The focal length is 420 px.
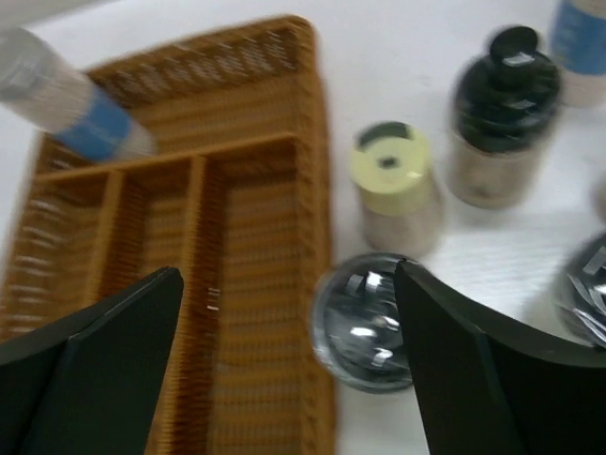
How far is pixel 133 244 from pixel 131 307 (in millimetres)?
292

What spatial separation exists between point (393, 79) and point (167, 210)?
0.801 feet

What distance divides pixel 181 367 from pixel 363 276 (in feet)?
0.537

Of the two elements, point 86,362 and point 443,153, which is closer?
point 86,362

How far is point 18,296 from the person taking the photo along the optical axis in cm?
36.8

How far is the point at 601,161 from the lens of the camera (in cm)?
30.4

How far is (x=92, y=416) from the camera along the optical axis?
0.288 feet

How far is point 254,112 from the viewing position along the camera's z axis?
1.339 ft

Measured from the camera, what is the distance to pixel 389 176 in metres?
0.234

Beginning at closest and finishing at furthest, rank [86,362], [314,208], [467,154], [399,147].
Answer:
[86,362]
[399,147]
[467,154]
[314,208]

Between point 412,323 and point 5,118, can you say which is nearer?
point 412,323

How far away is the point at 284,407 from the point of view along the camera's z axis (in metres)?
0.303

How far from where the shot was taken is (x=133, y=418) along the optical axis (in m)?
0.109

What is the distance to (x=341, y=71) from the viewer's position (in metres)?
0.405

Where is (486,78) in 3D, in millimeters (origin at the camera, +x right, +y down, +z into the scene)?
(98, -79, 222)

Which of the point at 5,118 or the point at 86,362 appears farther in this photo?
the point at 5,118

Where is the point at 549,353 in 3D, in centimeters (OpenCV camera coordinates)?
(4.1, 2.1, 7.0)

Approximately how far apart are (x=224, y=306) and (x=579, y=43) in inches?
12.47

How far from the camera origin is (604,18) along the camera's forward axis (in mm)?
247

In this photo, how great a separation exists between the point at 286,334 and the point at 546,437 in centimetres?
27.0

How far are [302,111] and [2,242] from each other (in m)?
0.383

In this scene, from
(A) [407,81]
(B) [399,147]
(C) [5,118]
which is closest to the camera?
(B) [399,147]

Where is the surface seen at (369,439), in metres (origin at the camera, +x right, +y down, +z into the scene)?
(0.046, 0.145, 0.288)
